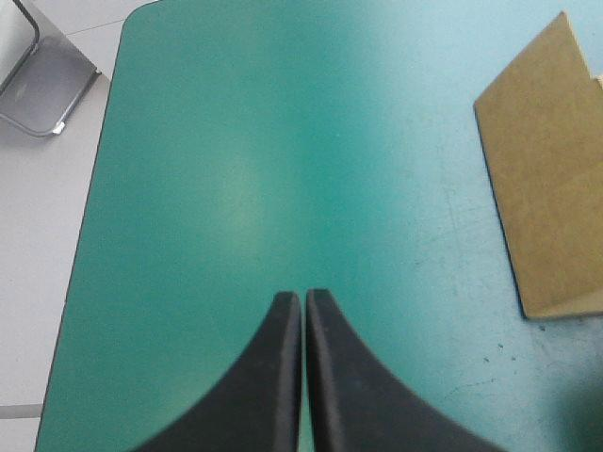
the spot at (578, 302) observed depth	0.271 m
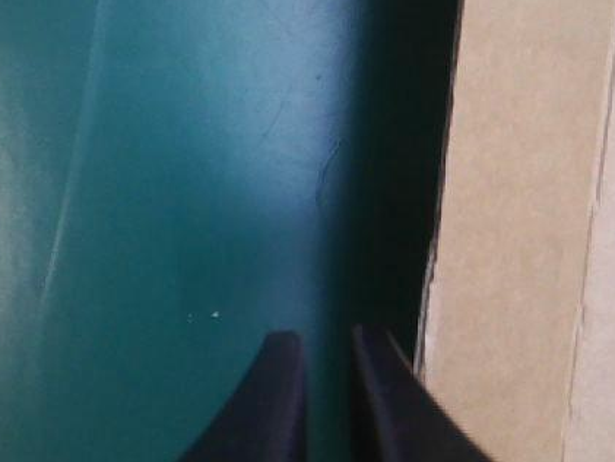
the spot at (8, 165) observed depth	0.205 m
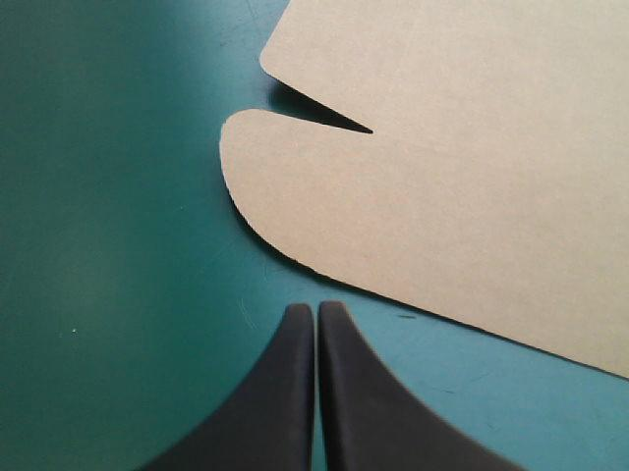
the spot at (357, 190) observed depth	0.308 m
